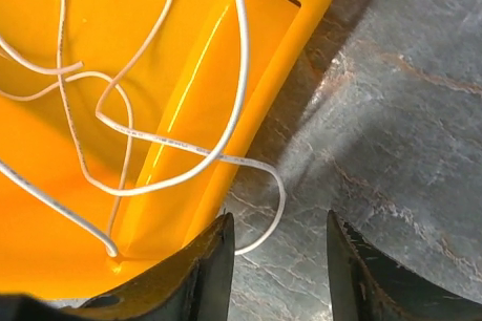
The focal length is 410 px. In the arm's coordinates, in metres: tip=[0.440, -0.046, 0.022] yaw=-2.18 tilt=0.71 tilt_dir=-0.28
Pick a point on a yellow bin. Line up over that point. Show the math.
Yellow bin: at (6, 242)
Where the gripper would land: (284, 219)
Offset right in the picture ≈ -0.066 m
Offset up in the picture ≈ 0.007 m (as if seen from straight overhead; perspective puts the point's pixel below the landing spot)
Picture right, in the arm's axes = (cos(yaw), sin(yaw)) = (cos(-2.18), sin(-2.18)) = (-0.572, -0.820)
Picture up, in the arm's axes = (-sin(yaw), cos(yaw)) = (0.820, -0.572)
Move = offset right * picture right + offset up * picture up = -0.066 * (-0.572, -0.820) + 0.007 * (0.820, -0.572) = (0.043, 0.050) m
Target = tip + move = (0.440, -0.046) + (0.043, 0.050) = (0.483, 0.004) m
Distance to move = sqrt(0.043^2 + 0.050^2) = 0.066 m
Lined up to begin with (within 0.02 m)? 0.066 >= 0.02, so no
